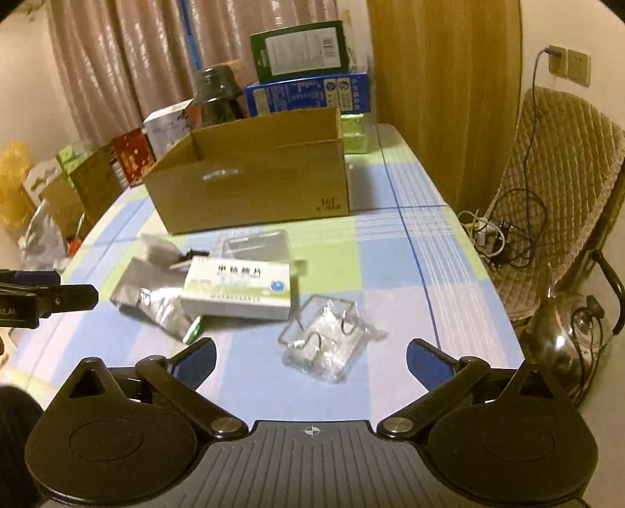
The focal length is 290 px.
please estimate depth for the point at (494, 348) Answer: 0.255 metres or so.
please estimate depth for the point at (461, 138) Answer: 0.788 metres or so.
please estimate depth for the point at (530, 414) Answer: 0.048 metres or so.
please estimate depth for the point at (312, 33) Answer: 0.457 metres or so.
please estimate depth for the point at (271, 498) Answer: 0.038 metres or so.
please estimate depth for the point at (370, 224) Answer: 0.438 metres or so.
